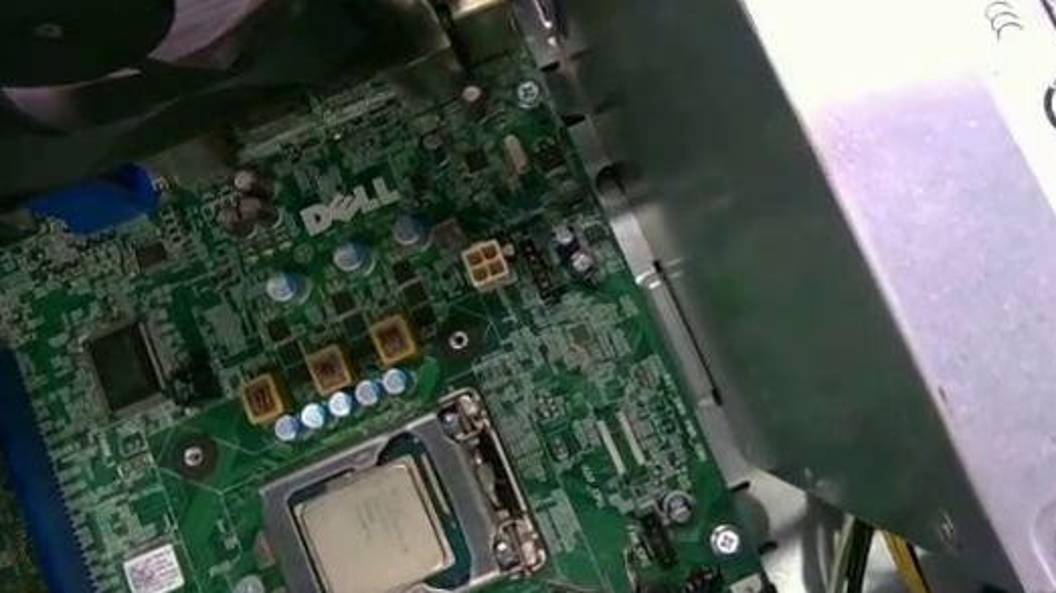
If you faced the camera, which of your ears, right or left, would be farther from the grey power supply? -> right
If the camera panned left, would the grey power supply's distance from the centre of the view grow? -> yes
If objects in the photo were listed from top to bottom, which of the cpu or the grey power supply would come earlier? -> the grey power supply
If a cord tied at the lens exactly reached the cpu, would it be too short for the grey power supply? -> no
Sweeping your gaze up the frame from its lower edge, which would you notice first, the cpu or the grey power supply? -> the cpu
